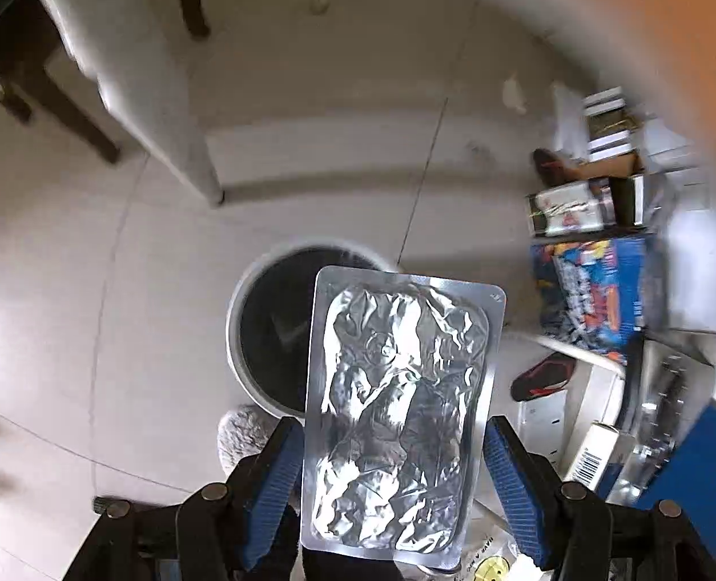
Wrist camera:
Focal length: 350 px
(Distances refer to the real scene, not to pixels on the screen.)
Tell me how far it is between point <241, 168> and point <141, 111>.
454mm

How far into the scene is the silver foil blister pack at <398, 416>, counting from the camera?
104mm

How far from the camera would you say the blue printed carton at <595, 291> is?
630mm

Which is closer to where the photo was taken from, the red-and-black slipper at <544, 376> or the round white trash bin at <270, 337>?
The round white trash bin

Could you check which is nearer to the camera, point <141, 111> or point <513, 176>?
Point <141, 111>

